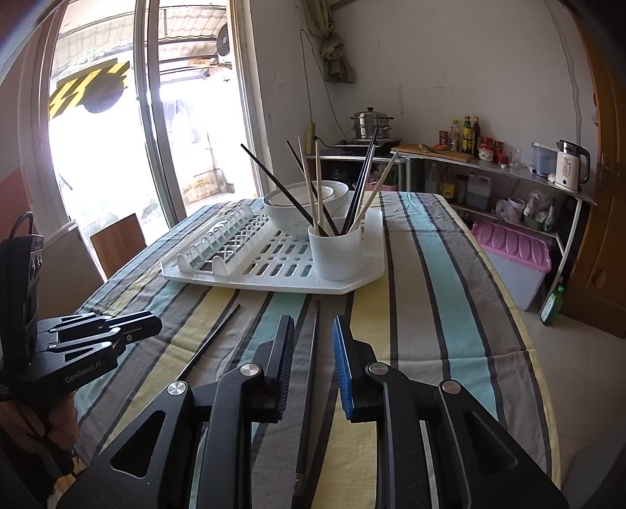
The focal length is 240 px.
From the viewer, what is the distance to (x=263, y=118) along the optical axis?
128.1 centimetres

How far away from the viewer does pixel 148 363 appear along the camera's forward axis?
0.222 meters

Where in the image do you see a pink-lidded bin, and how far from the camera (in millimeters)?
[513, 250], 937 millimeters

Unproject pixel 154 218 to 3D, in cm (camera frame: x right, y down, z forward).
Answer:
(-89.3, -25.5, 114.9)

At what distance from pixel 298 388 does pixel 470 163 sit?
1252 mm

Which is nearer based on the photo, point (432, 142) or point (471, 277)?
point (471, 277)

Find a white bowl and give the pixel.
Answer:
(289, 204)

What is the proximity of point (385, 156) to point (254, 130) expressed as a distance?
32.87 inches

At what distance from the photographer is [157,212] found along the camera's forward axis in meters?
1.154

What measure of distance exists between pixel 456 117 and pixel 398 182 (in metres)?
0.678

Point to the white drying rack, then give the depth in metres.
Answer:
(243, 274), 0.351 metres

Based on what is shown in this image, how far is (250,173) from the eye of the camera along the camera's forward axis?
5.148 ft

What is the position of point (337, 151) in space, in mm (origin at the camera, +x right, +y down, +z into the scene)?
(177, -766, 1534)

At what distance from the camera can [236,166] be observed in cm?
168.2

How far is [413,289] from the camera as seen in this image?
288 millimetres

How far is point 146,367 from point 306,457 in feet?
0.680

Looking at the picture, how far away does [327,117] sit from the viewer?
1.581 metres

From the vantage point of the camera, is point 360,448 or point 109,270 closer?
point 360,448

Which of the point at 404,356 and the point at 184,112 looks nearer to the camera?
the point at 404,356

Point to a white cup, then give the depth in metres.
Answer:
(337,250), 0.285 metres

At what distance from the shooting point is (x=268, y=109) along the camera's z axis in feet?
4.176
